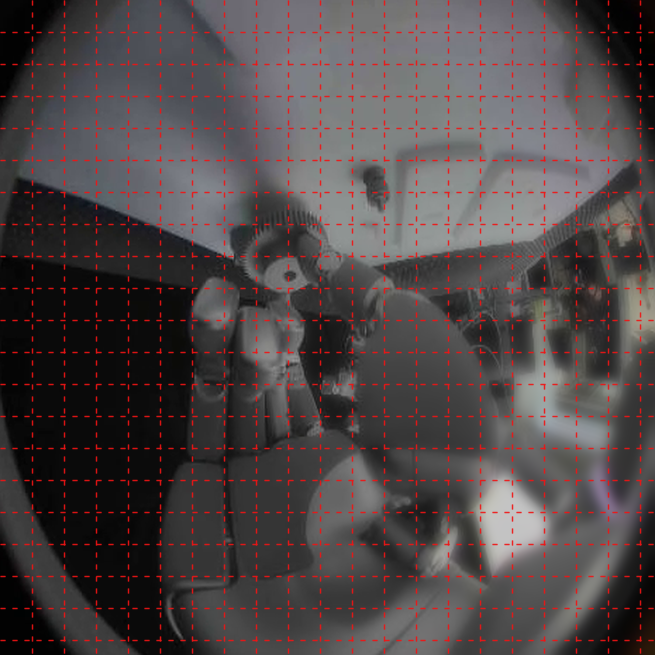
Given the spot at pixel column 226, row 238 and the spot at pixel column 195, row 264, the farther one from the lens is the spot at pixel column 195, row 264.
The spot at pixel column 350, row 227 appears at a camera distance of 159mm.
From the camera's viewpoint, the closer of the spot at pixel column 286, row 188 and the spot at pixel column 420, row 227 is the spot at pixel column 286, row 188.
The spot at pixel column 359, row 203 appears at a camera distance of 127mm.
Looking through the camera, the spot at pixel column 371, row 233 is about 171mm away.
